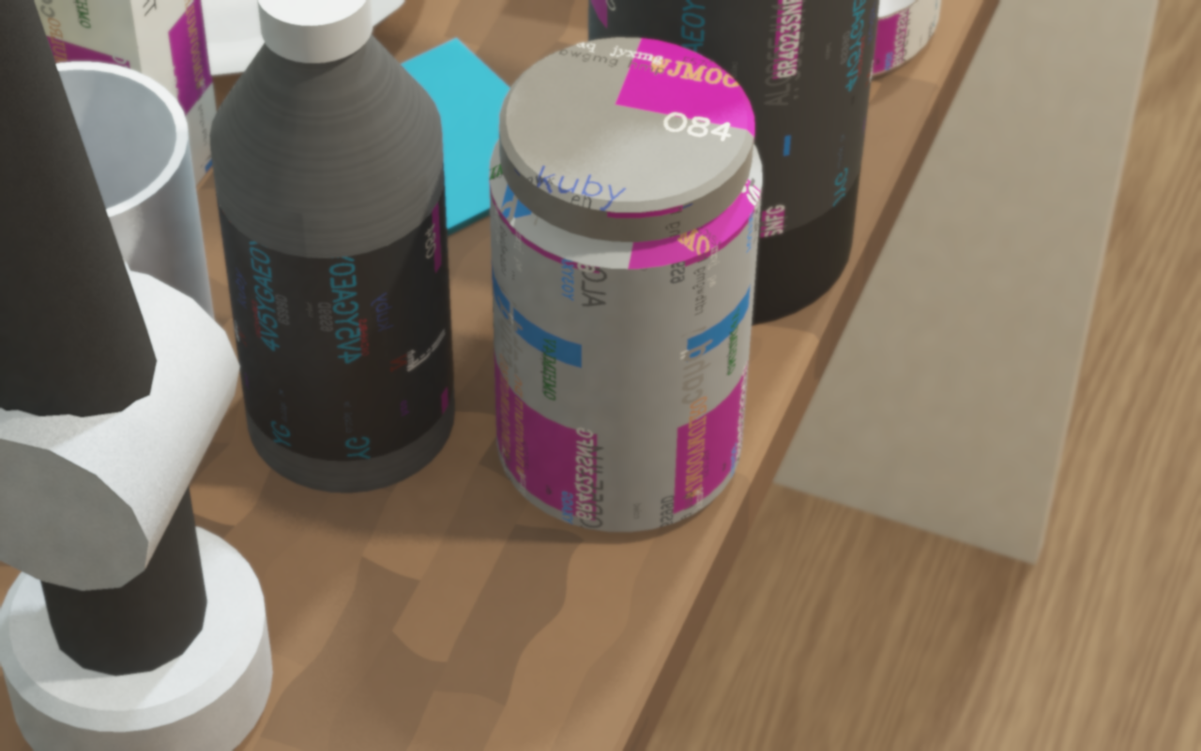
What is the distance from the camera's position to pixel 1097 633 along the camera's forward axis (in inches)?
71.03

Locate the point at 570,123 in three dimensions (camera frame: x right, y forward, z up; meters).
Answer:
(-0.008, 0.718, 0.067)

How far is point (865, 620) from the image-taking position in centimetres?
180.9

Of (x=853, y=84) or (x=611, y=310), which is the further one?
(x=853, y=84)

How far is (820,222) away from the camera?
32.92 inches

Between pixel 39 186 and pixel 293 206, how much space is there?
13.0cm

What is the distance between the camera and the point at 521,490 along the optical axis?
80.0 cm

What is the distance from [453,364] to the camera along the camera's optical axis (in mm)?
844

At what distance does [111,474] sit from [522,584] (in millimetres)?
177

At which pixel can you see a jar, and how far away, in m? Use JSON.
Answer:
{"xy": [623, 282], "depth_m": 0.713}

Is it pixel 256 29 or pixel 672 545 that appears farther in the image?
pixel 256 29

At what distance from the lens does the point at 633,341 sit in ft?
2.397

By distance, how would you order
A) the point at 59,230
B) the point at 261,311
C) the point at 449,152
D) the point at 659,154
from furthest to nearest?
the point at 449,152, the point at 261,311, the point at 659,154, the point at 59,230

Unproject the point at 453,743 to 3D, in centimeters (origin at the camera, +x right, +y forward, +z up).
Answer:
(-4.1, 74.9, -10.3)

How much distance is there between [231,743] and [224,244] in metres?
0.140

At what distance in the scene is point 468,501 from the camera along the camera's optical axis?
0.807 metres

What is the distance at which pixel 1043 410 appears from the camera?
173.2cm

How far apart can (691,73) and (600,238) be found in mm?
58
